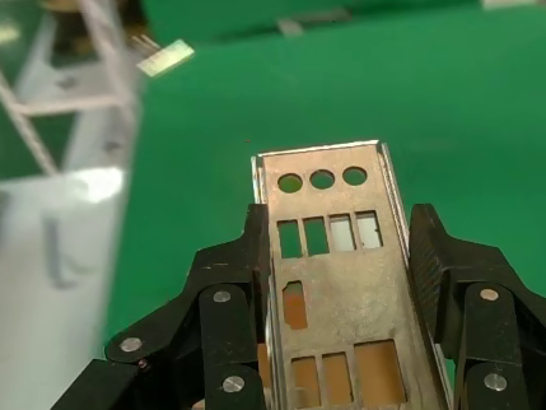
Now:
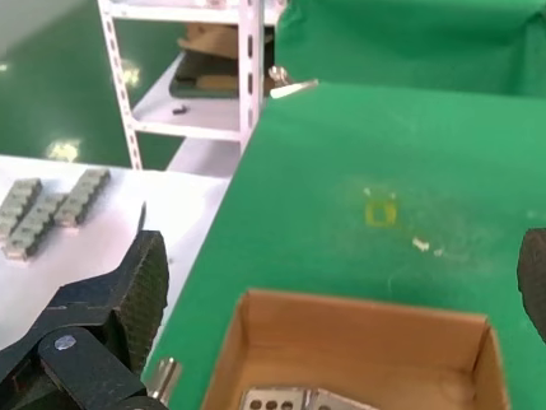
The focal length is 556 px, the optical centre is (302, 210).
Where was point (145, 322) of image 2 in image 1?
on the gripper
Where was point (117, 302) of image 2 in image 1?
on the gripper
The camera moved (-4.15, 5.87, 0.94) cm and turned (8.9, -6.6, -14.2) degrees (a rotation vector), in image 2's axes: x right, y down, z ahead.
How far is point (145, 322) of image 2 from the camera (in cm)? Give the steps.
Same point in image 1: it moves with the camera, so can't triangulate
Estimated depth ≈ 13.1 cm
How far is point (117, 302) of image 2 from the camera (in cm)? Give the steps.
Same point in image 1: it moves with the camera, so can't triangulate
Estimated depth ≈ 11.9 cm
